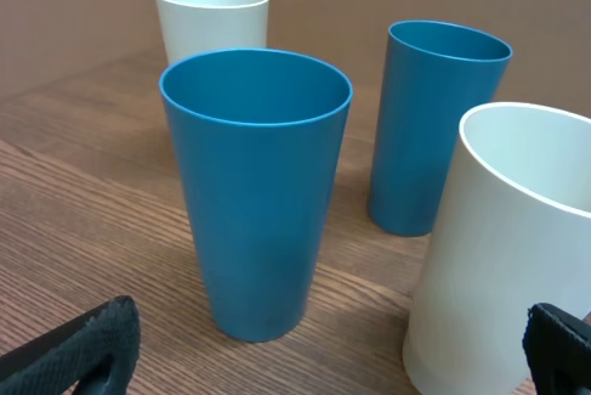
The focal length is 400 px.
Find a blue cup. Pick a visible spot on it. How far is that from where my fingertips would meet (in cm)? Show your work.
Where the fingertips would meet: at (333, 317), depth ≈ 9.5 cm
Blue cup: at (257, 101), depth ≈ 23.6 cm
Ahead = object depth - fingertip depth = 23.6 - 9.5 = 14.1 cm
Right of the fingertips ≈ -4.6 cm
Down from the fingertips ≈ -7.9 cm
Total distance = sqrt(ahead^2 + right^2 + down^2) = sqrt(14.1^2 + (-4.6)^2 + (-7.9)^2) = 16.8 cm
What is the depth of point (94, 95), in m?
0.505
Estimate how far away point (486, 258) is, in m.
0.161
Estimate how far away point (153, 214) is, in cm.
34.1
